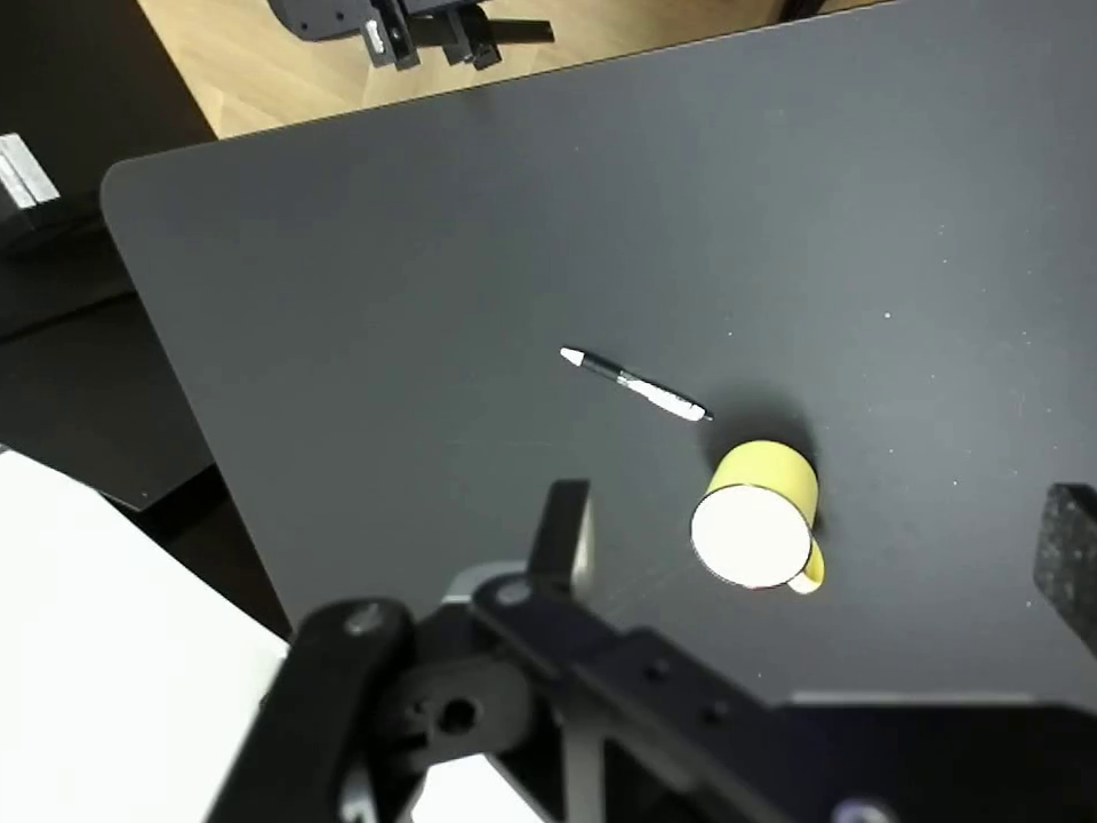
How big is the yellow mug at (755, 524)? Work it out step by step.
Actual span ≈ 11.8 cm
Edge pixels: (750, 442), (759, 588)
Apparent span = √((759 - 750)² + (588 - 442)²) = 146 px
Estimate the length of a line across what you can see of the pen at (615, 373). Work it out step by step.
Actual span ≈ 13.7 cm
Edge pixels: (561, 347), (707, 419)
Apparent span = √((707 - 561)² + (419 - 347)²) = 163 px
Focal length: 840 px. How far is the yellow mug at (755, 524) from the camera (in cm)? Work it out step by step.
Depth = focal length × actual span / apparent span = 840 × 11.8 / 146 = 67.9 cm
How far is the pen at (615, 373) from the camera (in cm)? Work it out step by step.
Depth = focal length × actual span / apparent span = 840 × 13.7 / 163 = 70.6 cm
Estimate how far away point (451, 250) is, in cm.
69.9
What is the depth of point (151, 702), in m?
1.23
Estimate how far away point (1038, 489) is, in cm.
66.5
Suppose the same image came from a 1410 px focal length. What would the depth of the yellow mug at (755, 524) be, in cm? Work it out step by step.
Depth = focal length × actual span / apparent span = 1410 × 11.8 / 146 = 114.0 cm
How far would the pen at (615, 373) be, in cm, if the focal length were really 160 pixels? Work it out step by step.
Depth = focal length × actual span / apparent span = 160 × 13.7 / 163 = 13.4 cm
